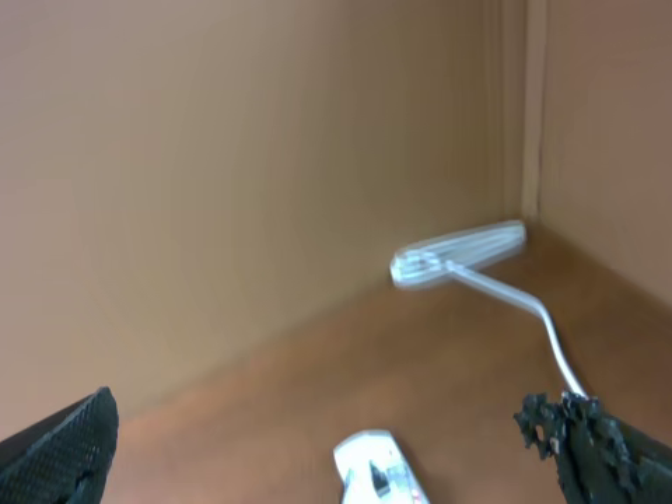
Q1. For the log: distance between the surface at (35, 367) and the surface at (654, 144)? Answer in a sentence.
A1. distance from the surface at (35, 367) to the surface at (654, 144) is roughly 75 centimetres

Q2. Which one is farther, camera-wise: the surface at (654, 144) or the surface at (535, 178)? Answer in a sentence.
A2. Out of the surface at (654, 144) and the surface at (535, 178), the one further from the camera is the surface at (535, 178).

Q3. Is the surface at (459, 469) nearer to the point the photo was taken from than the surface at (639, 251)?
A3. yes

Q4. Which lies at a shorter distance from the camera: the surface at (18, 111) or the surface at (259, 282)? Answer in a sentence.
A4. When the surface at (18, 111) and the surface at (259, 282) are compared by distance to the camera, the closer is the surface at (18, 111).

Q5. Camera distance of the surface at (35, 367)? Tell me briefly.
A5. The surface at (35, 367) sits 53 centimetres from the camera.

